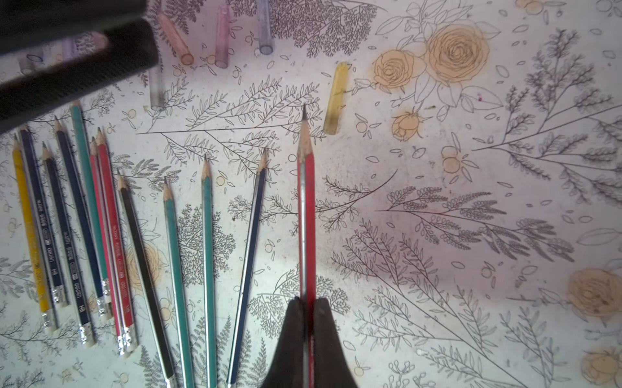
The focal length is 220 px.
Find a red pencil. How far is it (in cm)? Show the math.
Pixel: (130, 338)
Endpoints: (98, 129), (132, 350)
Size in pixels = sqrt((132 - 98)^2 + (350 - 129)^2) = 224 px
Real size ≈ 18.3 cm
Distance = focal length * real size / size in pixels = 220 * 18.3 / 224 = 18.0 cm
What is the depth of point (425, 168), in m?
0.152
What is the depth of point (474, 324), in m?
0.141
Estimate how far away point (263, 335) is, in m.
0.165
